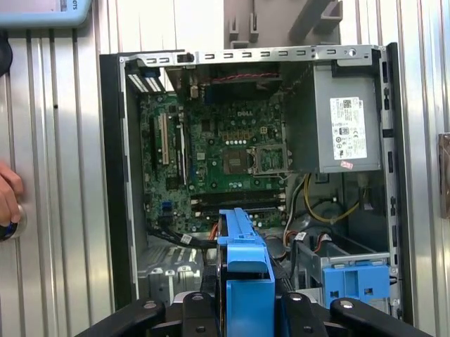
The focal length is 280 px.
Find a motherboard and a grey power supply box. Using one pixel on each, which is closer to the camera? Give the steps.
Motherboard: at (213, 157), depth ≈ 48.5 cm
Grey power supply box: at (332, 119), depth ≈ 35.0 cm
Comparison: 35.0 < 48.5
Closer: grey power supply box
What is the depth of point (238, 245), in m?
0.13
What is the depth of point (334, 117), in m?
0.35
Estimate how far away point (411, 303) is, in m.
0.34
